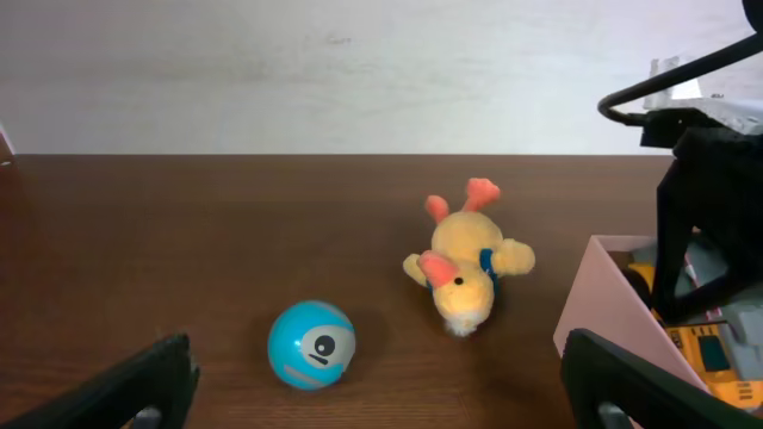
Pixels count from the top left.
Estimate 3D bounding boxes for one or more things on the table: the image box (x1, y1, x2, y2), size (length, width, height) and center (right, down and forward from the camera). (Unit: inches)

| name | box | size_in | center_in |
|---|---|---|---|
| blue ball | [268, 300, 355, 390] | [2.1, 1.5, 2.3] | [-1.8, 3.8, 10.2] |

